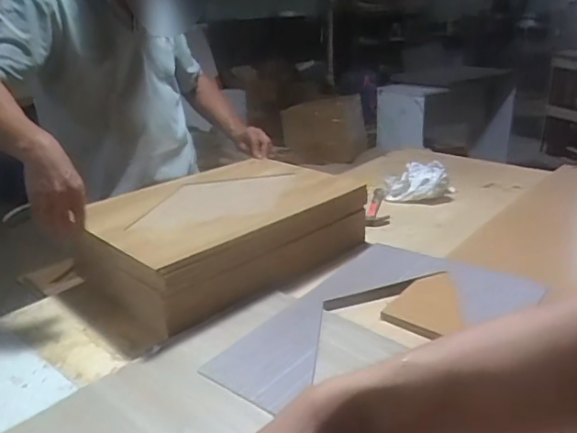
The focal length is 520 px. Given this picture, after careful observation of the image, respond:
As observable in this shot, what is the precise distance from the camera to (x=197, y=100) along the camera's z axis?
65.27 inches

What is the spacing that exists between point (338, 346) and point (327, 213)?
396 mm

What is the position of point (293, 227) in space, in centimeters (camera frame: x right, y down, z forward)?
(1.0, 2.3, 113.2)

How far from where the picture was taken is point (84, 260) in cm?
111.4

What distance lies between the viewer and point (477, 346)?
1.142 ft

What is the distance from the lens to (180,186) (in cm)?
128.1

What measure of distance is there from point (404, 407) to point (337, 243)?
36.65 inches

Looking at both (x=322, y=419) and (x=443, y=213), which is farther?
(x=443, y=213)

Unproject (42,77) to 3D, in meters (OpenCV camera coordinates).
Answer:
(-0.584, -0.330, 1.245)

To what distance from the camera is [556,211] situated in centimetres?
163.1

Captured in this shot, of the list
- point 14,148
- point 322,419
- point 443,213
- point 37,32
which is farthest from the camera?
point 443,213

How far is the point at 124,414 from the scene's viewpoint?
75.3 centimetres

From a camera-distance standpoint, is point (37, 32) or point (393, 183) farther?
point (393, 183)

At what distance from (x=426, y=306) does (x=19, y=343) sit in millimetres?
787

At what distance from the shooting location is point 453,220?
1.536 m

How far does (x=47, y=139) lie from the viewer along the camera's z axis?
95.7 centimetres

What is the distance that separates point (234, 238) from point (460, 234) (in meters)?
0.790

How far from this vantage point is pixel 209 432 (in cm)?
73.6

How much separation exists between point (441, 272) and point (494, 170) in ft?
3.196

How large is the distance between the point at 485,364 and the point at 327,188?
3.345 ft

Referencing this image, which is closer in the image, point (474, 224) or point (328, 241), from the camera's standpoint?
point (328, 241)

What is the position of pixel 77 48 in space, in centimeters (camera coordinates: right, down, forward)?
(-48.6, -38.7, 120.5)

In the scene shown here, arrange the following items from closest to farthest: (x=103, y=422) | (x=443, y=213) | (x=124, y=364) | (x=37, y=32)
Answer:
(x=103, y=422)
(x=124, y=364)
(x=37, y=32)
(x=443, y=213)
